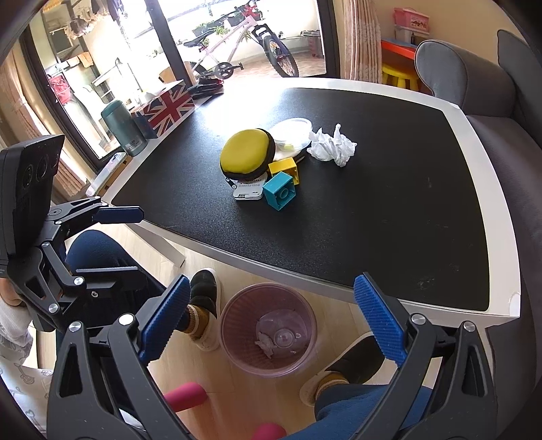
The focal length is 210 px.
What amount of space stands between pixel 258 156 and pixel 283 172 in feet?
0.126

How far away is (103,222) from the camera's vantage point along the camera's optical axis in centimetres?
16.7

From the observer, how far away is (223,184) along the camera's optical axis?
292mm

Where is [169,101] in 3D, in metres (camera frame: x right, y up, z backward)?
(-0.270, 0.315, -0.443)

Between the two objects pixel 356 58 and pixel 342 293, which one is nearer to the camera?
pixel 342 293

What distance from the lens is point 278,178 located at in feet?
0.759

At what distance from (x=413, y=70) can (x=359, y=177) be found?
1.472 meters

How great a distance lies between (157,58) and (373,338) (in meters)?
3.480

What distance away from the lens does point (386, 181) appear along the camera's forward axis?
0.773ft

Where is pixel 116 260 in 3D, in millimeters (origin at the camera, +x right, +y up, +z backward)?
(-246, -65, -262)

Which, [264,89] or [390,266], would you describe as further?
[264,89]

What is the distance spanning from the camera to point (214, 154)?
1.125 ft

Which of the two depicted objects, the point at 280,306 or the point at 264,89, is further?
the point at 280,306

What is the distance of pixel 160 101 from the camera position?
0.420m

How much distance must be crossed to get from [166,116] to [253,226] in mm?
438

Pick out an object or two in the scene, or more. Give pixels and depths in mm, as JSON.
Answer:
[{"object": "black table", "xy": [372, 220], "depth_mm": 211}, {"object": "pink translucent bin", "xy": [226, 325], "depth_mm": 415}, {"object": "crumpled tissue", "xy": [266, 342], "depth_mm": 531}, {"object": "green flask", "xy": [124, 127], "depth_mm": 379}, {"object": "flag-patterned box", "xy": [166, 108], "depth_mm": 445}]

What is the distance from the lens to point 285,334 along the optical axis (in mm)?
535

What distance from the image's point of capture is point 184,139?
1.342 feet
